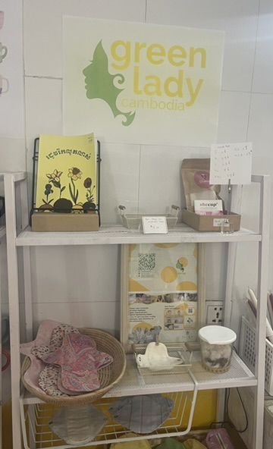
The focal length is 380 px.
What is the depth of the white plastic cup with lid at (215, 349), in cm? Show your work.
Opposite edges: (217, 325), (217, 373)
Real size: about 17.5 cm
Size in the image = 373 - 325 = 48 px
Distance = focal length * real size / size in the image = 380 * 17.5 / 48 = 138.5 cm
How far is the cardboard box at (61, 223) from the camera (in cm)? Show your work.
Opposite edges: (31, 222), (99, 223)
Real size: about 22.4 cm
Size in the image = sqrt((99 - 31)^2 + (223 - 222)^2) = 68 px
Distance = focal length * real size / size in the image = 380 * 22.4 / 68 = 125.2 cm
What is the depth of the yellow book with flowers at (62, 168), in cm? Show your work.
Opposite edges: (66, 136), (66, 212)
Real size: about 26.7 cm
Size in the image = 212 - 136 = 76 px
Distance = focal length * real size / size in the image = 380 * 26.7 / 76 = 133.5 cm
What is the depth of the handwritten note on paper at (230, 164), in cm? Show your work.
Opposite edges: (210, 163), (251, 163)
Real size: about 14.8 cm
Size in the image = 251 - 210 = 41 px
Distance = focal length * real size / size in the image = 380 * 14.8 / 41 = 137.2 cm
